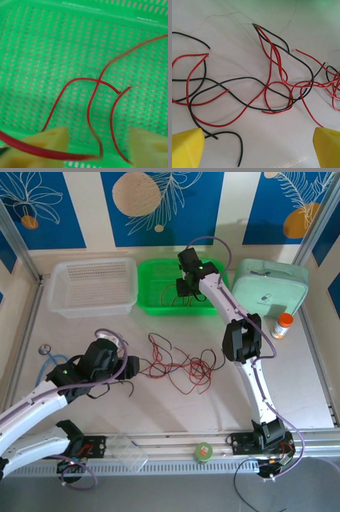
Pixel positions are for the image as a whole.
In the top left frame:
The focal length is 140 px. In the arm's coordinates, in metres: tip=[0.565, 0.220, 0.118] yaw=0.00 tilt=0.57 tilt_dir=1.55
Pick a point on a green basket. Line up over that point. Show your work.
Green basket: pixel (28, 42)
Spot straight below the gripper: (97, 116)
Gap right in the picture ≈ -0.097 m
Gap up in the picture ≈ 0.101 m
Picture right, in the arm's axes = (cos(yaw), sin(yaw)) = (cos(0.00), sin(0.00)) = (1.000, 0.000)
Picture up, in the arm's axes = (-sin(yaw), cos(yaw)) = (0.000, 1.000)
Move = gap right * picture right + gap up * picture up = -0.097 * (1.000, 0.000) + 0.101 * (0.000, 1.000) = (-0.097, 0.101) m
Goal = tip + move = (0.565, 0.220) + (-0.097, 0.101) = (0.468, 0.321) m
Distance to move = sqrt((-0.097)^2 + 0.101^2) = 0.140 m
Lined up already (within 0.02 m)? 0.140 >= 0.02, so no
